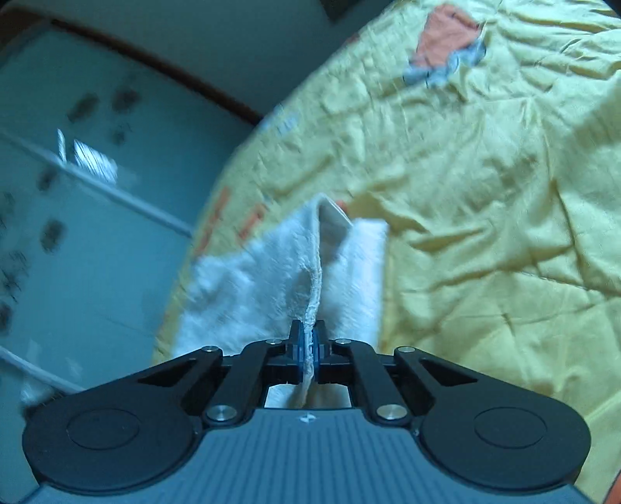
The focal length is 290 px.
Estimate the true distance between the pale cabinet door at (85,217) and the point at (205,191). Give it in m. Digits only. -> 0.566
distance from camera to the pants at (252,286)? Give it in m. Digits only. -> 0.210
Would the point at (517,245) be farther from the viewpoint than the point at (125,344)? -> nope
